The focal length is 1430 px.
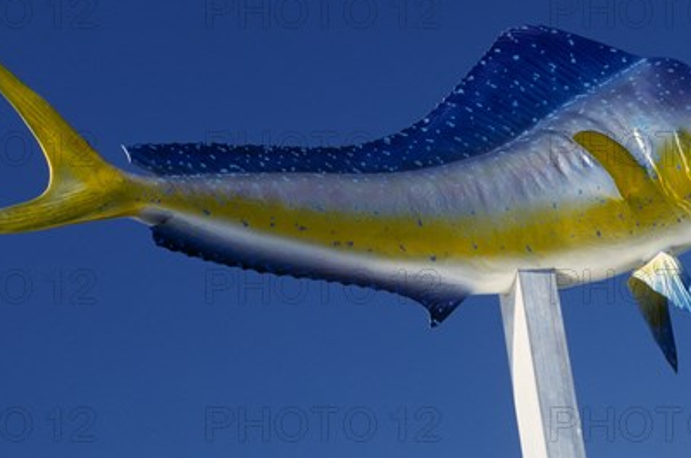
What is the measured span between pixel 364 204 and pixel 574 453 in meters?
1.37

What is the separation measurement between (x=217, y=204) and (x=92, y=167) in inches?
21.9

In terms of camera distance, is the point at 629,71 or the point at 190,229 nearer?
the point at 190,229

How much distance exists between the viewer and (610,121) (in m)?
6.55

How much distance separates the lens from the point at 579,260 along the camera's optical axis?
21.0 feet

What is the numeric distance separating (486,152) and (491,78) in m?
0.45

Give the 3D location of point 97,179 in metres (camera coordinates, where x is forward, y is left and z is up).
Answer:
(5.28, 0.91, 0.18)

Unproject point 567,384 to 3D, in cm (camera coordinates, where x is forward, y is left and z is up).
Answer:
(617, -96, -67)

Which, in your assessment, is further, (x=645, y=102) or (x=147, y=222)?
(x=645, y=102)

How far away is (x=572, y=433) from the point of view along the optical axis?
605cm

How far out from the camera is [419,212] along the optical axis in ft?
19.9

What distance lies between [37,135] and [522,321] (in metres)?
2.30

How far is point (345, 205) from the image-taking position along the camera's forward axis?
19.3ft

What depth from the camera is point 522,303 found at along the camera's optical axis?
20.5ft

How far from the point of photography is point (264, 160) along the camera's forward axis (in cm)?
585

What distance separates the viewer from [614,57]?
6.85 m

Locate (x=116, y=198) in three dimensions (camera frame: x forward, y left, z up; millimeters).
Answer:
(5345, 851, 112)

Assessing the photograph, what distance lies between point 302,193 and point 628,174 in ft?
5.17

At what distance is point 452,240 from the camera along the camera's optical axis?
6.15m

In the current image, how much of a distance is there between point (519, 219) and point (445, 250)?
398 millimetres

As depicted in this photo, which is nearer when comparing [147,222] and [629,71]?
[147,222]
